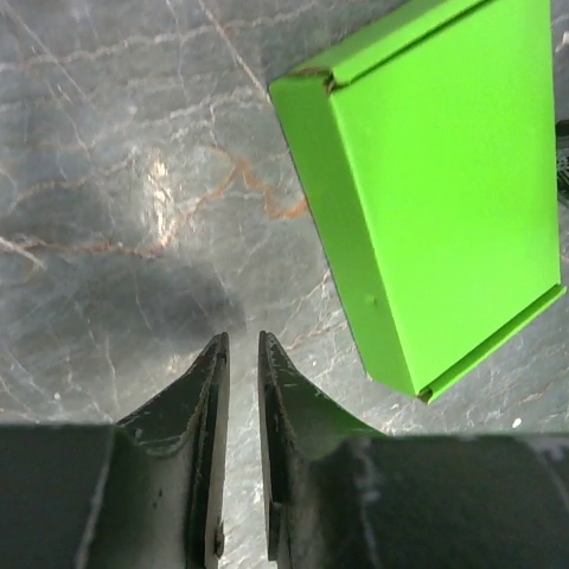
Query: Compute the distance along the gripper's forward axis from the finger tips to the box at column 420, row 123.
a) 2.0 cm b) 3.7 cm
Result: b
Query: On which side, left or right, of the fingers is the box at column 420, row 123?
a) left b) right
Result: b
